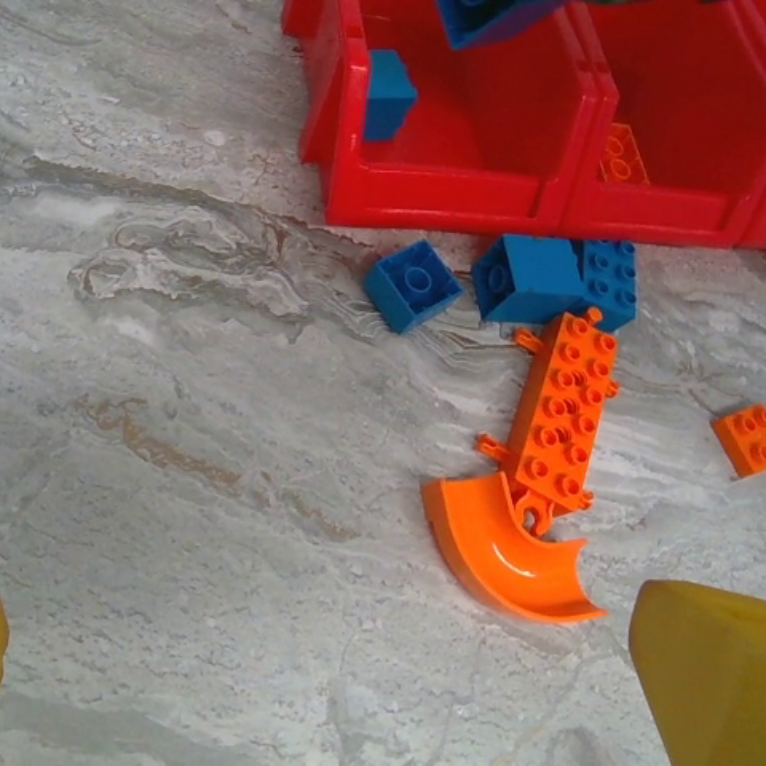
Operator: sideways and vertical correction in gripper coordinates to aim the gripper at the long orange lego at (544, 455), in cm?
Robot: Shift 10.2 cm to the right and 7.5 cm down.
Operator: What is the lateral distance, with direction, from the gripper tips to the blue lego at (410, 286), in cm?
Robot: Estimate: 4.4 cm to the right.
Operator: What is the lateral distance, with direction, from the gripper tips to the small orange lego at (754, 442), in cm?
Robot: Estimate: 23.0 cm to the right.
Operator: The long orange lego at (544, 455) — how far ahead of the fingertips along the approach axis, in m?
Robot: That'd be 0.167 m.
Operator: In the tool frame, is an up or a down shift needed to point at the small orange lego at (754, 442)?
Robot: The gripper should go down.
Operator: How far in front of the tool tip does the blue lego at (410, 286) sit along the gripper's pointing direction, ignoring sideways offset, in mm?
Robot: 208 mm along the approach axis.
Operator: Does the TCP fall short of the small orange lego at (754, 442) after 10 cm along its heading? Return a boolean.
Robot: true
